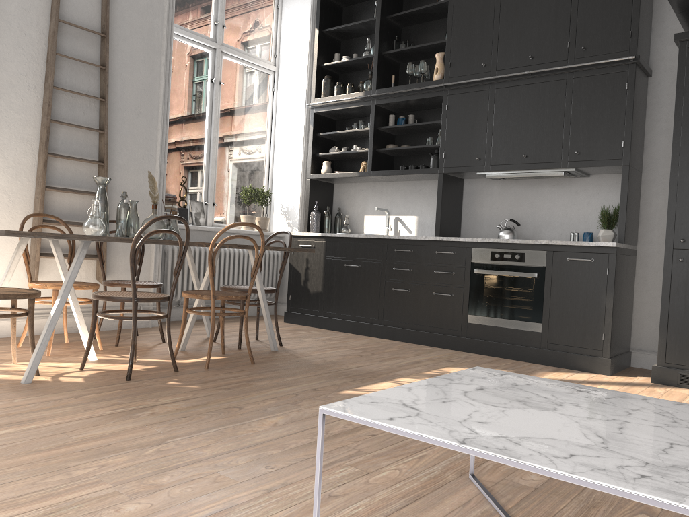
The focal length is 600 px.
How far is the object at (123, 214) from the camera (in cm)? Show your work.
Edge pixels: (124, 191), (120, 237)
Real size ≈ 30.0 cm
Apparent size = √((124 − 120)² + (237 − 191)²) = 46 px
Distance from the camera = focal length × real size / apparent size = 600 × 30.0 / 46 = 391.3 cm
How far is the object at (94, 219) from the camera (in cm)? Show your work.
Edge pixels: (93, 199), (94, 235)
Real size ≈ 22.0 cm
Apparent size = √((94 − 93)² + (235 − 199)²) = 36 px
Distance from the camera = focal length × real size / apparent size = 600 × 22.0 / 36 = 366.7 cm
